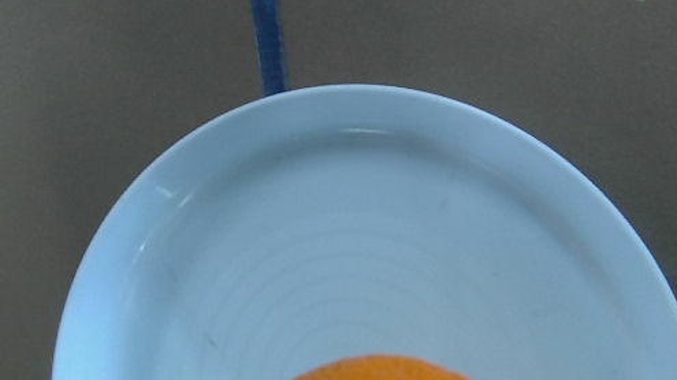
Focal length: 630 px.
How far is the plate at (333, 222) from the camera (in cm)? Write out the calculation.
Physical size ≈ 17.9 cm
Edges: (66, 303), (676, 303)
Size in the image = 676 − 66 = 610 px
Distance from the camera = focal length × physical size ÷ size in the image = 630 × 17.9 ÷ 610 = 18.5 cm
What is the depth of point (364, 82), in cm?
20.6
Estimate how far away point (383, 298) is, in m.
0.196
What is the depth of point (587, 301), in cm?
17.9
